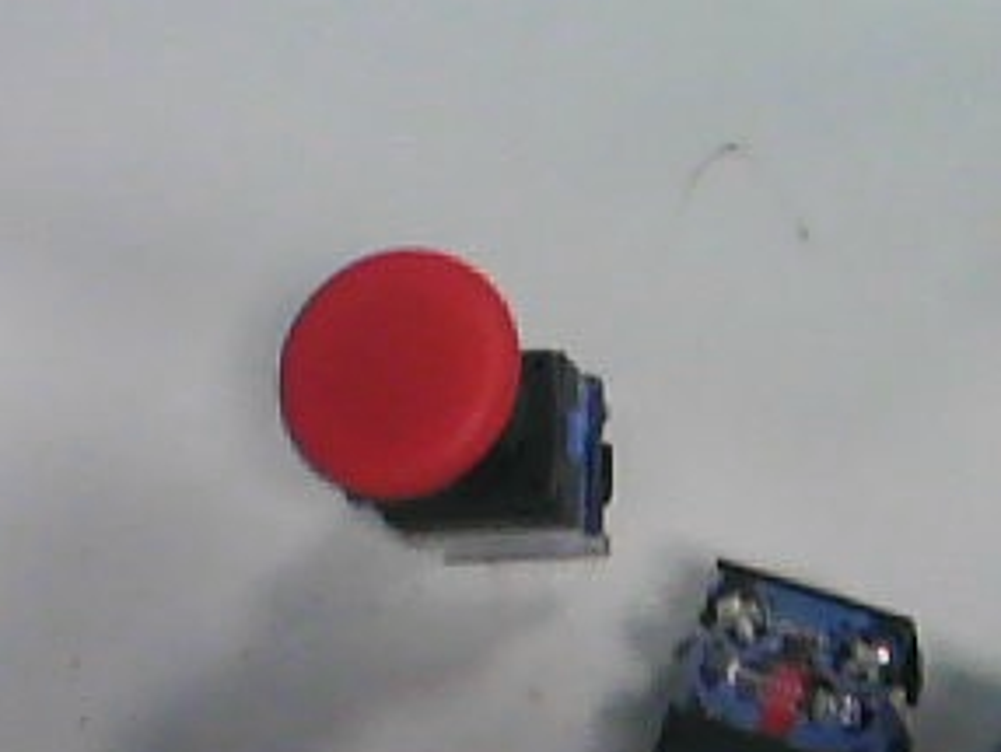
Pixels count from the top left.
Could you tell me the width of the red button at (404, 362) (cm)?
3.7 cm
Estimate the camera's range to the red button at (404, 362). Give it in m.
0.252 m
